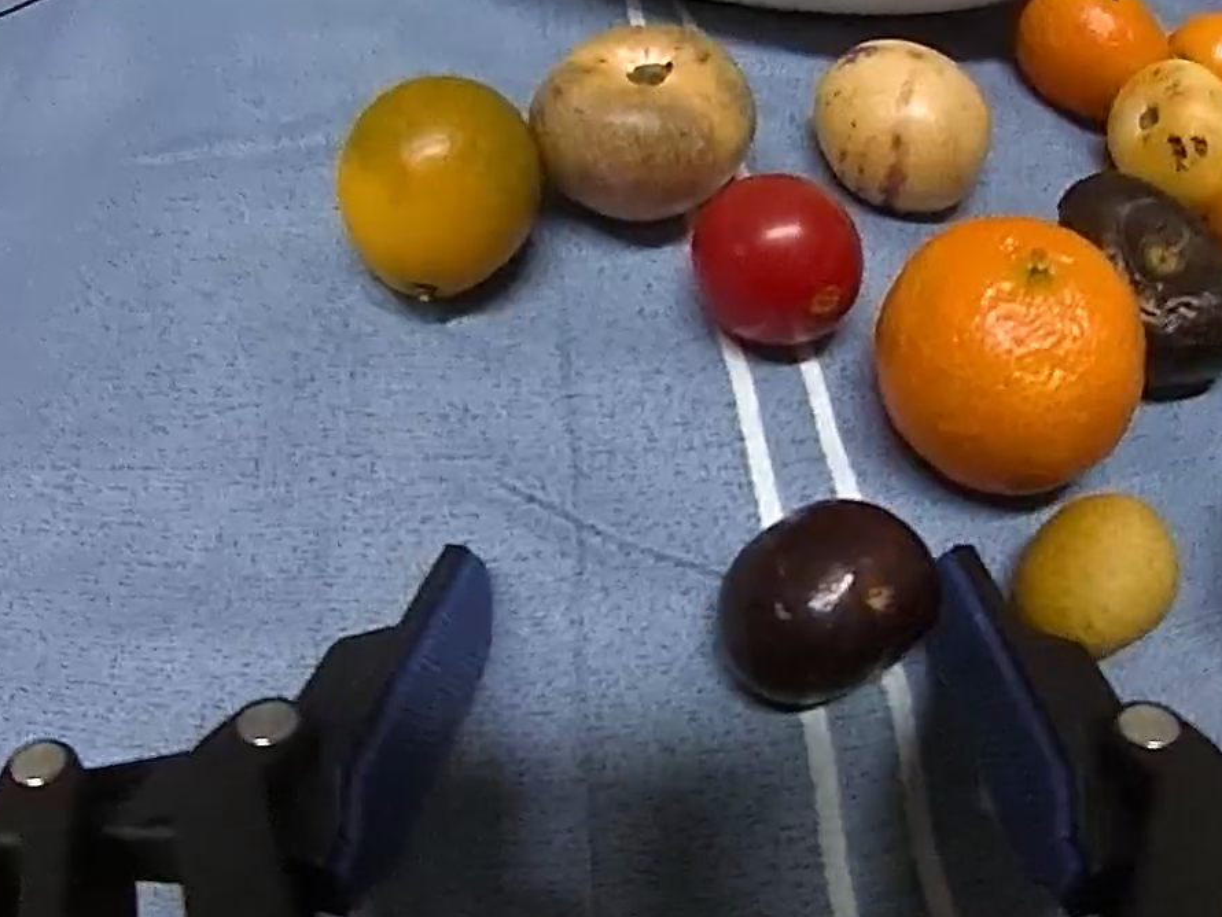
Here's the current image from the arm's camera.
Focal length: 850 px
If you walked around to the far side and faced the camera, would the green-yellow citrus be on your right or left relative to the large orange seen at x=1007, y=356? Right.
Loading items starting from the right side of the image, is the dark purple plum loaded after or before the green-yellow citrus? Before.
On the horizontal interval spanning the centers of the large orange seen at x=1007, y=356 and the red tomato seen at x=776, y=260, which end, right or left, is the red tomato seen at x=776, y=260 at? Left.
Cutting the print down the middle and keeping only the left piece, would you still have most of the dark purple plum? No.
